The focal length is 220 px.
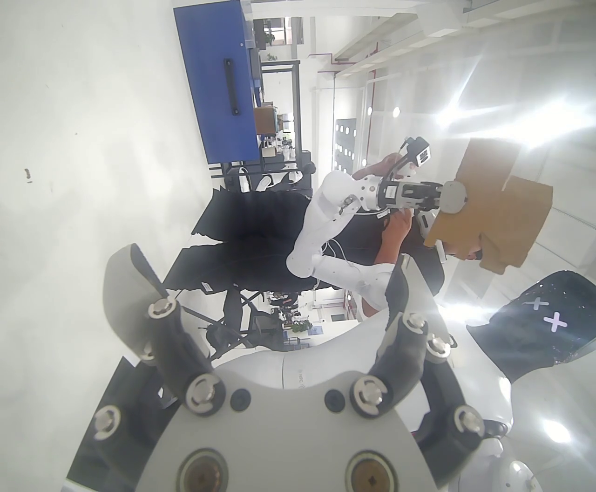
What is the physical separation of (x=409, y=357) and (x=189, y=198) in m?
0.53

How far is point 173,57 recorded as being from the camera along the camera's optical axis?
0.46m

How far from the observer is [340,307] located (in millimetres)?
6974

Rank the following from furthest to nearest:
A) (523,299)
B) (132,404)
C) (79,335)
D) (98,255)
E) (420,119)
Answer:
(420,119)
(523,299)
(98,255)
(79,335)
(132,404)

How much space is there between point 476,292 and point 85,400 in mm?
6173

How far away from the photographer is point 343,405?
0.185 feet

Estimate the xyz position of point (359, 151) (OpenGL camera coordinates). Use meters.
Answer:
(2.395, 3.207, -7.540)

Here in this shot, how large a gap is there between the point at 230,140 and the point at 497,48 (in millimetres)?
6748

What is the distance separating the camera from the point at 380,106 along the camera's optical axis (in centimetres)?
689.1

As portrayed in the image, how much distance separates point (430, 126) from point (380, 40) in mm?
2951

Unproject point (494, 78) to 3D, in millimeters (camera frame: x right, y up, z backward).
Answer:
(4224, 3445, -4140)

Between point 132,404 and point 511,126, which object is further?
point 511,126

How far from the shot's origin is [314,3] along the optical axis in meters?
4.38

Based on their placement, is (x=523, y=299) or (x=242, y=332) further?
(x=242, y=332)

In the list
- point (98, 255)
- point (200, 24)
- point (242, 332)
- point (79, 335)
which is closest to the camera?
point (79, 335)

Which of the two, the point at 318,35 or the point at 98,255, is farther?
the point at 318,35

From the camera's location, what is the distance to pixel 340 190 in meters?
0.52

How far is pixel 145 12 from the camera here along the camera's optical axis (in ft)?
1.14

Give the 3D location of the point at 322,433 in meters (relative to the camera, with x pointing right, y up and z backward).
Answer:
(0.008, -0.044, -0.051)

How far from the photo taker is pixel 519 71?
12.312ft

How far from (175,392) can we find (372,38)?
27.890 ft

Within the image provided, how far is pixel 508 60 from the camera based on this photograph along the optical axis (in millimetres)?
3884

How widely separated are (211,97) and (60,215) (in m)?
0.56
